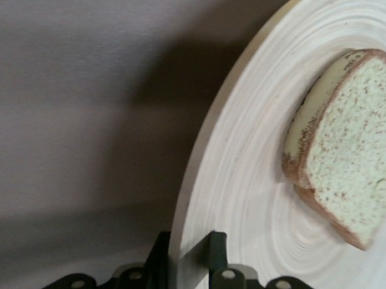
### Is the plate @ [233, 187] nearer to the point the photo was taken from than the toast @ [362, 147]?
Yes.

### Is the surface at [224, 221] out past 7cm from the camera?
Yes.

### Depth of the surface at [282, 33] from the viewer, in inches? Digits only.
5.5

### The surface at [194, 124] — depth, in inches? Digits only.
7.2

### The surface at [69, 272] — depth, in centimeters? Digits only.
16.8

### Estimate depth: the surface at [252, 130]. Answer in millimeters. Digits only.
158

